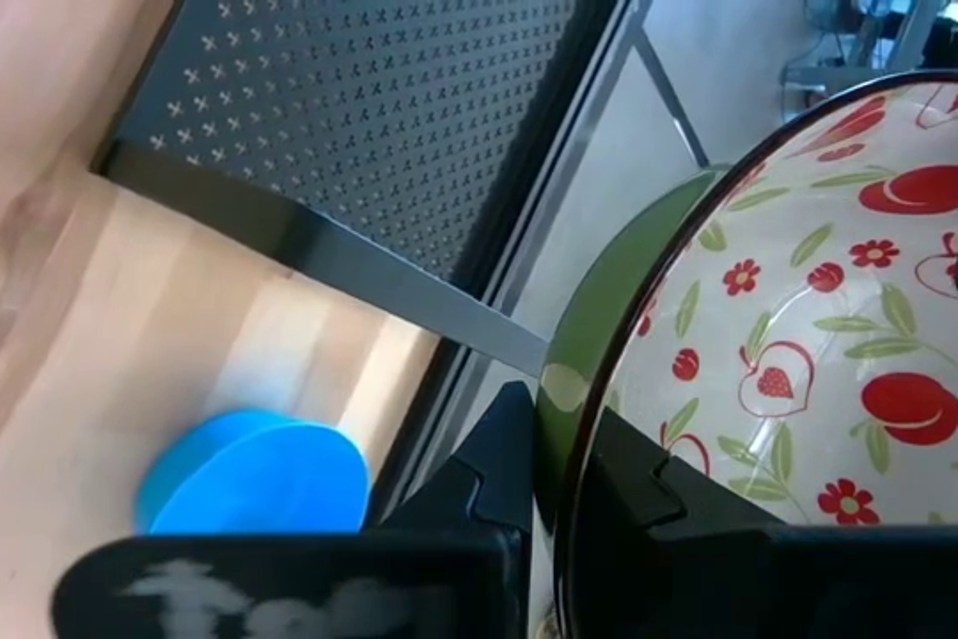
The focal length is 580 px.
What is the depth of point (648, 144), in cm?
220.5
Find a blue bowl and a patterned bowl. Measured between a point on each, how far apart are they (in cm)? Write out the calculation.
Blue bowl: pixel (263, 473), depth ~ 31.5 cm
Patterned bowl: pixel (859, 396), depth ~ 13.7 cm
Difference across the image ~ 22.5 cm
Depth difference = 31.5 - 13.7 = 17.8 cm
Straight-line distance = sqrt(difference across the image**2 + depth difference**2) = sqrt(22.5**2 + 17.8**2) = 28.7 cm
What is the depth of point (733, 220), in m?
0.117
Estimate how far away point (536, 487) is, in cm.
8.7
